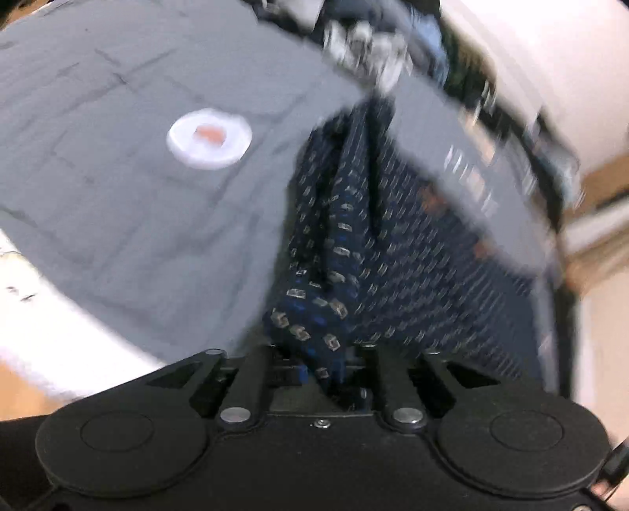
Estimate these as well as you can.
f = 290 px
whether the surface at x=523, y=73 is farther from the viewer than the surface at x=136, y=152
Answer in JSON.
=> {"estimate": true}
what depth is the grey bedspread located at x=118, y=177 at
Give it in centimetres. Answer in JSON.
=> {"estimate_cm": 16.8}
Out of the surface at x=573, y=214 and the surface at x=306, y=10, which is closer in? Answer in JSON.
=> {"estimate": "surface at x=306, y=10"}
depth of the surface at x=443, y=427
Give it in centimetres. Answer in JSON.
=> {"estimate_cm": 5.4}
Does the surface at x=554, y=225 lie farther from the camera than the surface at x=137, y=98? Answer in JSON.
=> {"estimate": true}
